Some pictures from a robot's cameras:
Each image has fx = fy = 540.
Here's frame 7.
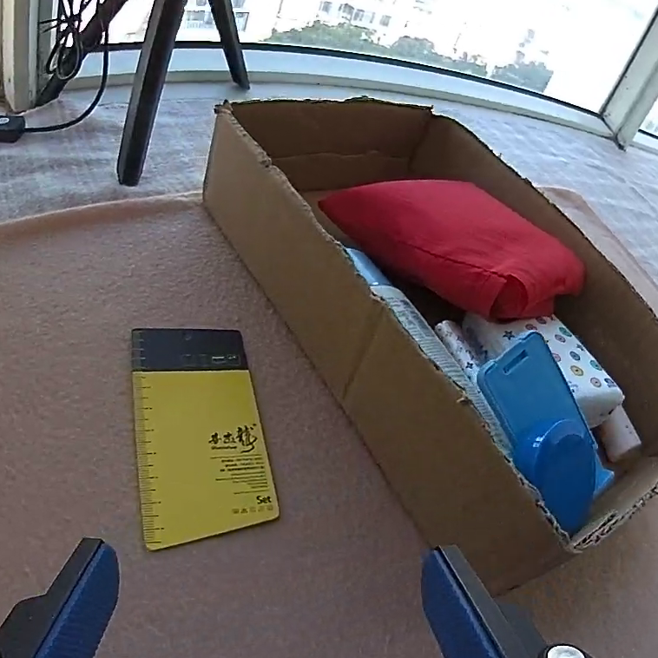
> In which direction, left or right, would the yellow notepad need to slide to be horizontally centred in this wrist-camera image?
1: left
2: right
2
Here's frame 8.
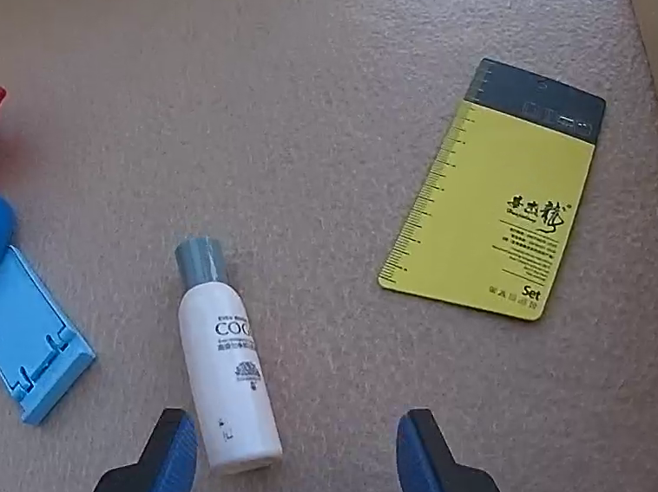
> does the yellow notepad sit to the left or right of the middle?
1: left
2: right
2
